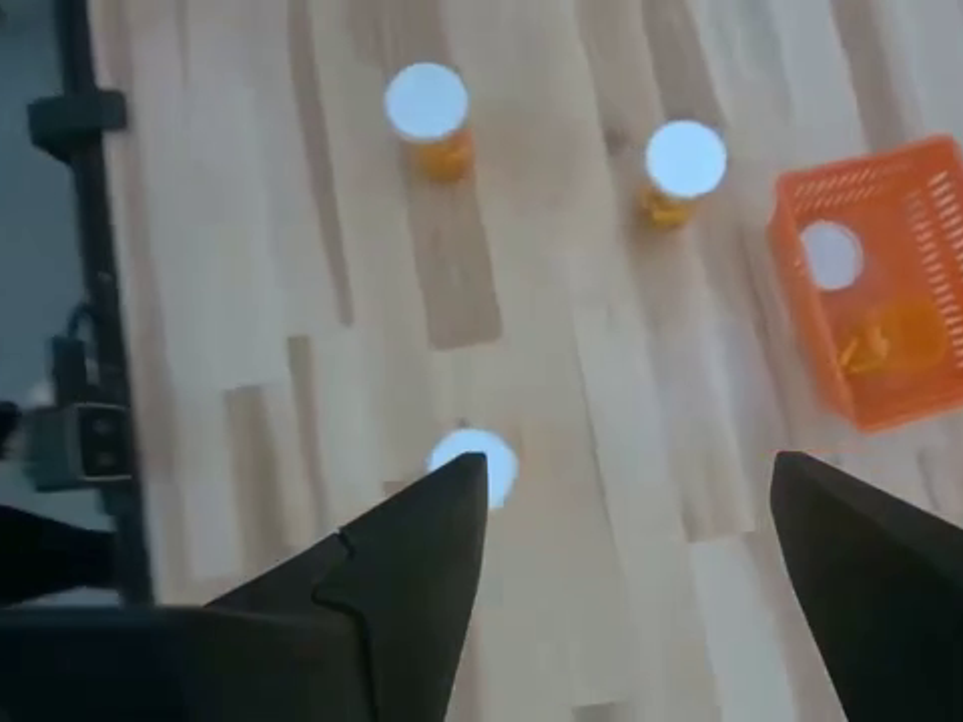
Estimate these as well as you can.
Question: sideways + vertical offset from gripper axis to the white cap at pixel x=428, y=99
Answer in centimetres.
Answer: Left by 9.0 cm / up by 6.8 cm.

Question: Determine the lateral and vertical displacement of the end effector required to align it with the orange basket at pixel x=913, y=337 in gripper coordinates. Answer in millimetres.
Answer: Right by 209 mm / down by 74 mm.

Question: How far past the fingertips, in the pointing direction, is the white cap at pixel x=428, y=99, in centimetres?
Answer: ~29.3 cm.

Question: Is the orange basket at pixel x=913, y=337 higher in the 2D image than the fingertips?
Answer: Yes.

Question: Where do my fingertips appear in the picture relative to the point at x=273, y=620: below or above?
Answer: Above.

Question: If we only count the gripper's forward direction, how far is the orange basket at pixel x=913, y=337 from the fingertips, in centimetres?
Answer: ~29.9 cm.

